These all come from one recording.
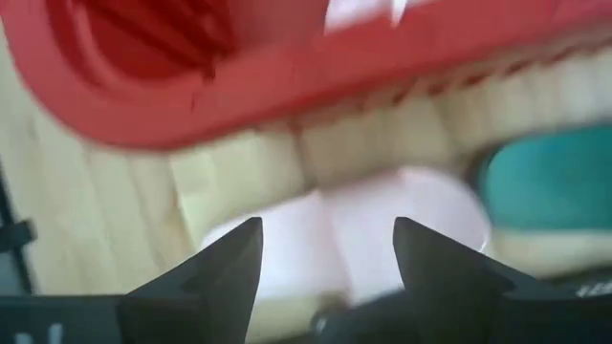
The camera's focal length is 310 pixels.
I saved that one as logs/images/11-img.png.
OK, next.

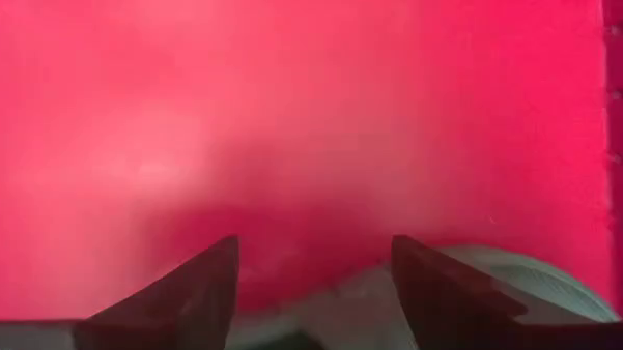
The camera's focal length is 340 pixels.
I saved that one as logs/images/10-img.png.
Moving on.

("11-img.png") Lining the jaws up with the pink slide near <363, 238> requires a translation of 3.4 centimeters right and 7.1 centimeters down.
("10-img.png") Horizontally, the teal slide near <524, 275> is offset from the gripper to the right.
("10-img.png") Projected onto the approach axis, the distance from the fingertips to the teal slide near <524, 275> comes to 3.1 centimeters.
